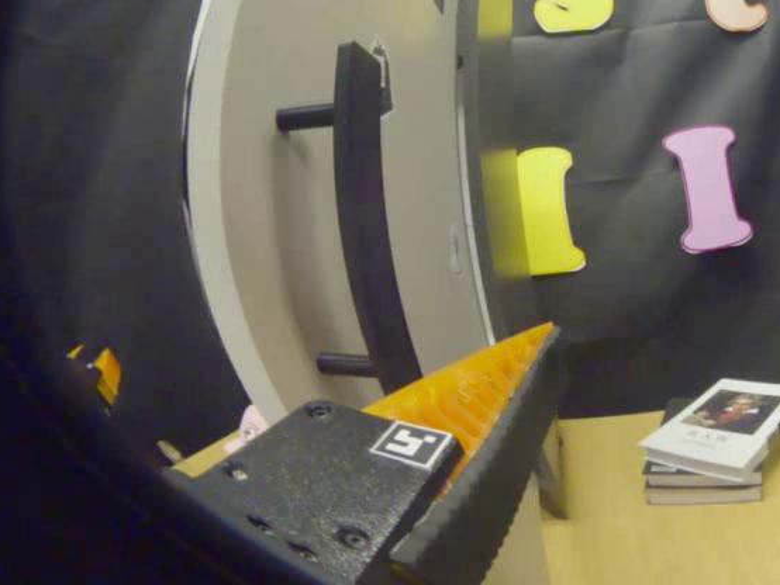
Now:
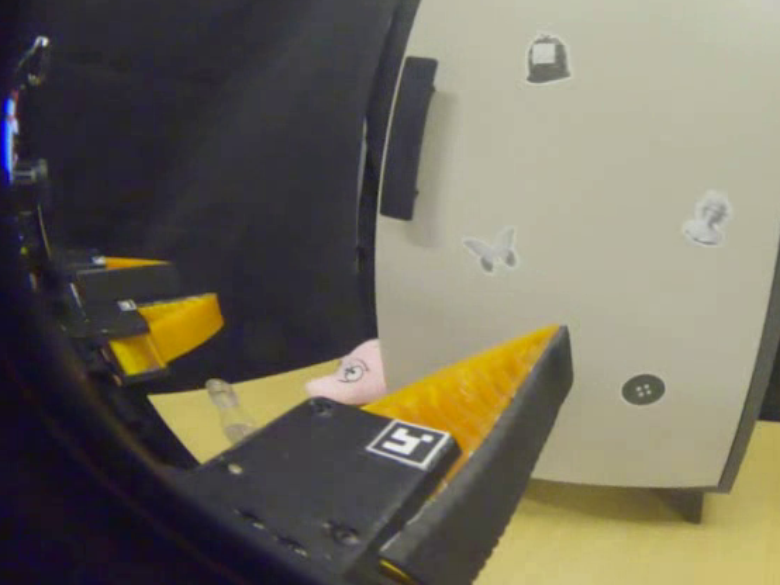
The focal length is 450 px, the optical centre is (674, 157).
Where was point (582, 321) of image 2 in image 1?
hidden
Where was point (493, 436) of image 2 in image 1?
on the gripper
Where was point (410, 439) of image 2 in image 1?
on the gripper
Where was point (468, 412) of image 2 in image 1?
on the gripper
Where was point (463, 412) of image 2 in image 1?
on the gripper
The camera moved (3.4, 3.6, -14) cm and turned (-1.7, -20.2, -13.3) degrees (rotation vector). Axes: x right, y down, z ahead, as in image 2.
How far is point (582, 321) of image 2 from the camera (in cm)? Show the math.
Same point in image 1: hidden, so can't triangulate
Depth by eye ≈ 33.6 cm
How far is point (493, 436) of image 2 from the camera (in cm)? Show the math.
Same point in image 1: it moves with the camera, so can't triangulate
Depth by eye ≈ 7.7 cm
